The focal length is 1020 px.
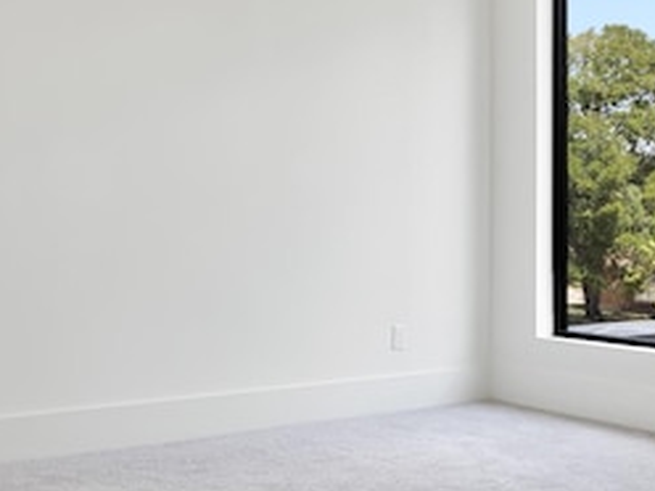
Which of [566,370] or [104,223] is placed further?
[566,370]

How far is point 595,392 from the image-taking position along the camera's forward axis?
478 centimetres

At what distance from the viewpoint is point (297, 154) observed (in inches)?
179

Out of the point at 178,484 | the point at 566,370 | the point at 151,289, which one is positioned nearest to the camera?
the point at 178,484

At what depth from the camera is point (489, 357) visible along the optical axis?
17.4ft

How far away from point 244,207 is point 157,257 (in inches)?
18.9

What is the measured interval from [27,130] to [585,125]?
2642 millimetres

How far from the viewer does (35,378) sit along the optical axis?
149 inches

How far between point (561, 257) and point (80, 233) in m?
2.40

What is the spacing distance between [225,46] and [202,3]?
206 mm

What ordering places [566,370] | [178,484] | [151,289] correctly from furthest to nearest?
1. [566,370]
2. [151,289]
3. [178,484]

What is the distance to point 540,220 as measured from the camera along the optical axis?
5074 mm

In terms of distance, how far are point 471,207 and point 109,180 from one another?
2.01 metres

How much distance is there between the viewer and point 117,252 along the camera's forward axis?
13.1 ft

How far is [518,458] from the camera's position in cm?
402

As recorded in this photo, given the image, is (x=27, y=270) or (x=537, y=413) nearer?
(x=27, y=270)

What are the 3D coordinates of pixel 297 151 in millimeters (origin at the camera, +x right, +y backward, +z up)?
(-141, -4554, 419)

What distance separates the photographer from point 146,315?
4.07m

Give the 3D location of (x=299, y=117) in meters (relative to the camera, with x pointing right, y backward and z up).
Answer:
(-0.13, -4.56, 0.57)

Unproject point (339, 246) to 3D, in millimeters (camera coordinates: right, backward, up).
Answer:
(44, -4715, -2)

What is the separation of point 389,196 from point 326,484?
1.73m

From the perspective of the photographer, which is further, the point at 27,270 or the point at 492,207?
the point at 492,207

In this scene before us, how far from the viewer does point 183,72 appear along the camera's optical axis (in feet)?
13.7
